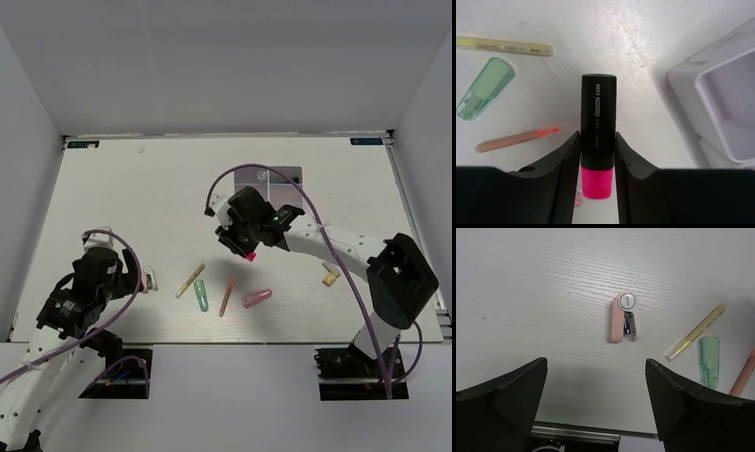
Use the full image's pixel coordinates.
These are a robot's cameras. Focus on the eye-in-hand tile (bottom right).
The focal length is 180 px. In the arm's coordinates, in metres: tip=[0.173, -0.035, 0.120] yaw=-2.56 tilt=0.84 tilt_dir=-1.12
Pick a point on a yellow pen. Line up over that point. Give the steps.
Yellow pen: pixel (698, 331)
Going straight down, the gripper lands at: (587, 348)
Offset right in the image ≈ 0.162 m
Offset up in the image ≈ 0.024 m
Image right, in the arm's axes = (cos(yaw), sin(yaw)) = (cos(-2.56), sin(-2.56)) = (-0.836, -0.549)
Image up, in the arm's axes = (-sin(yaw), cos(yaw)) = (0.549, -0.836)
Move = offset right × image right + offset up × image up = 0.162 × (-0.836, -0.549) + 0.024 × (0.549, -0.836) = (-0.122, -0.109) m
Target = tip + move = (0.173, -0.035) + (-0.122, -0.109) = (0.051, -0.144) m
Length of the move = √((-0.122)² + (-0.109)²) = 0.164 m
Lined up to begin with (within 0.02 m)? 0.164 ≥ 0.02, so no
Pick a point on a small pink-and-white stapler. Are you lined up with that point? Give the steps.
Small pink-and-white stapler: pixel (625, 317)
Going straight down, the gripper lands at: (587, 348)
Offset right in the image ≈ 0.048 m
Offset up in the image ≈ 0.042 m
Image right, in the arm's axes = (cos(yaw), sin(yaw)) = (cos(-2.56), sin(-2.56)) = (-0.836, -0.549)
Image up, in the arm's axes = (-sin(yaw), cos(yaw)) = (0.549, -0.836)
Move = offset right × image right + offset up × image up = 0.048 × (-0.836, -0.549) + 0.042 × (0.549, -0.836) = (-0.017, -0.061) m
Target = tip + move = (0.173, -0.035) + (-0.017, -0.061) = (0.156, -0.096) m
Length of the move = √((-0.017)² + (-0.061)²) = 0.063 m
Lined up (within 0.02 m)? 0.063 ≥ 0.02, so no
